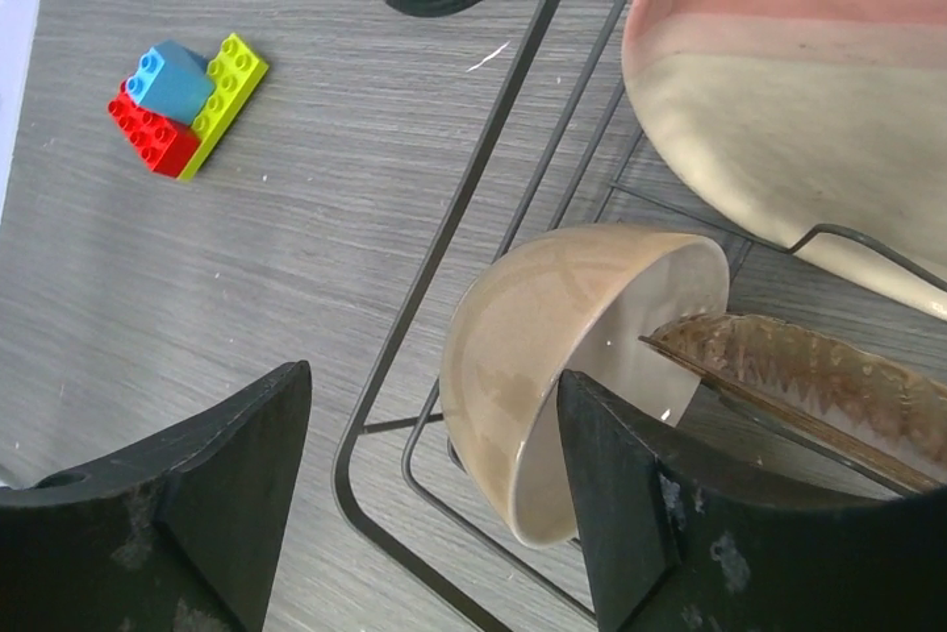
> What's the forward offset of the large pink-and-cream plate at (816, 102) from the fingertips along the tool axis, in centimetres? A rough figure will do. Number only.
5
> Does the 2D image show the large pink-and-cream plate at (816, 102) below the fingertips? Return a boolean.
False
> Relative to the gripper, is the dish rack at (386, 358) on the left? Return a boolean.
True
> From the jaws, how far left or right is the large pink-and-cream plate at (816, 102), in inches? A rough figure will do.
right 4
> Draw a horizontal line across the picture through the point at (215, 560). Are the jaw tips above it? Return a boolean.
True
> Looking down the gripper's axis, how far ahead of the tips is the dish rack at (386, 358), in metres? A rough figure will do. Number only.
0.03
